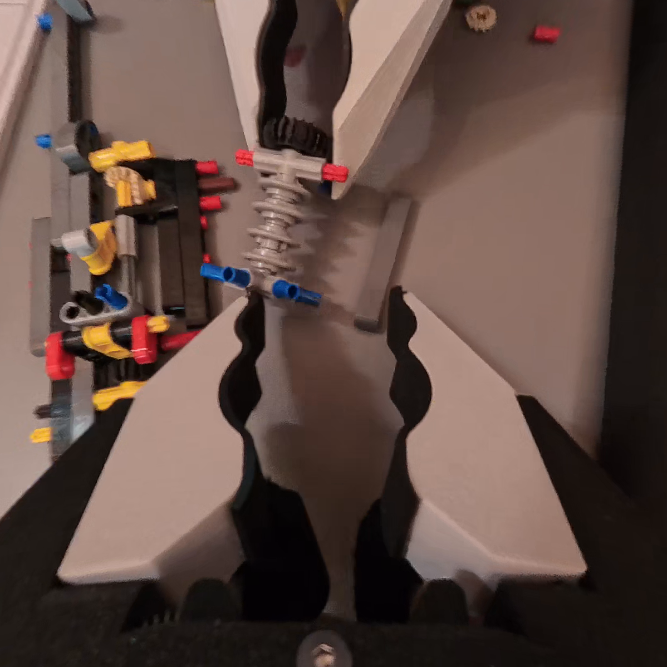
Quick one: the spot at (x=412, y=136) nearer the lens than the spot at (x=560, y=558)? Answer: No.
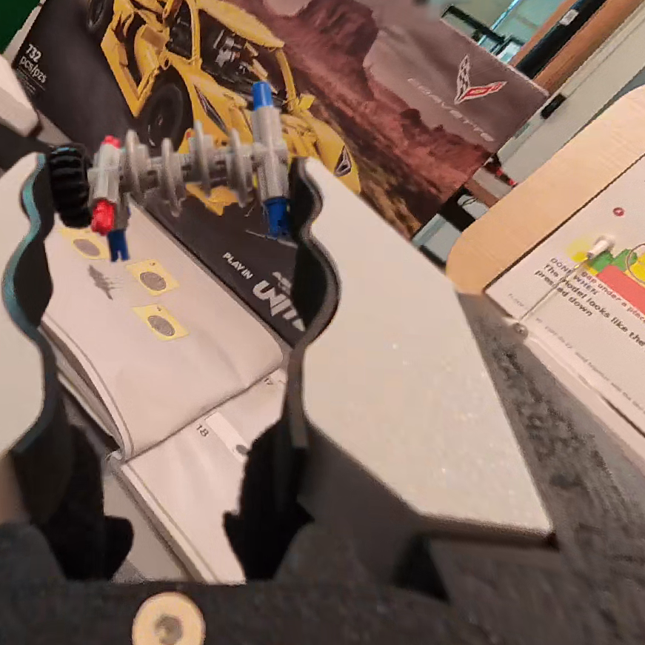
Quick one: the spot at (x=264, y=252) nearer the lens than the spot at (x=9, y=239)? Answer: No.
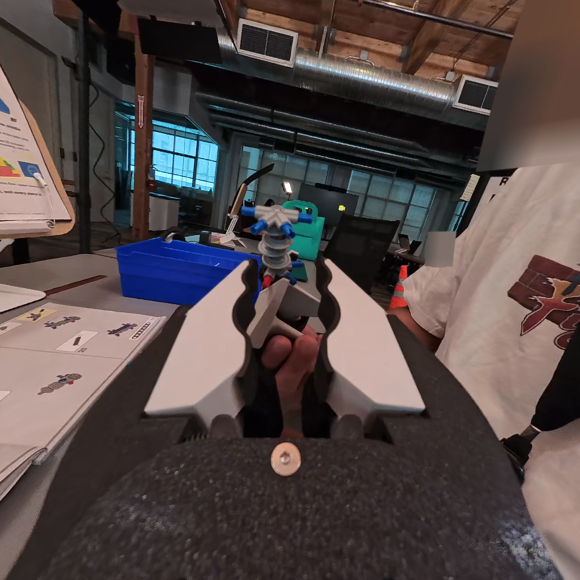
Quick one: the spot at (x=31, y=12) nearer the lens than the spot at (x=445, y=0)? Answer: No.
